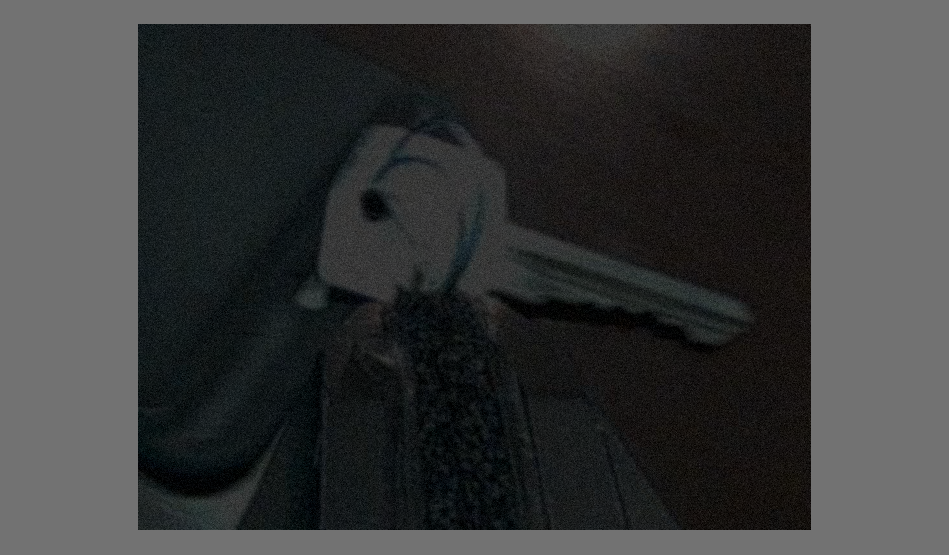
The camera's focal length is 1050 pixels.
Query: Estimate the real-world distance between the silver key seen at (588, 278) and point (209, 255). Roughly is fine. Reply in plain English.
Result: approx 5 cm
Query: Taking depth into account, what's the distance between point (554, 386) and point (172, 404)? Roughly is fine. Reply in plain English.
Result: 4 cm or so.
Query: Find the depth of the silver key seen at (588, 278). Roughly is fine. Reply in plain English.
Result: The silver key seen at (588, 278) sits about 13 cm away.
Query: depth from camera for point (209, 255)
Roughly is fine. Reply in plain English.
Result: It's 12 cm away.
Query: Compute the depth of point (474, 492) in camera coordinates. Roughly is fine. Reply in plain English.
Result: Close to 8 cm.
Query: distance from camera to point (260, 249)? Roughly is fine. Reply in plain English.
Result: Somewhere near 12 cm.
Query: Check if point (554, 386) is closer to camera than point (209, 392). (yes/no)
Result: Yes.
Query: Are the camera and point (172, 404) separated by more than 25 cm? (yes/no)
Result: No.
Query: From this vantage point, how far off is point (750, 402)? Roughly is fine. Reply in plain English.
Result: About 13 cm.
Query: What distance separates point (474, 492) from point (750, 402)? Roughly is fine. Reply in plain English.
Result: It comes to 6 cm.
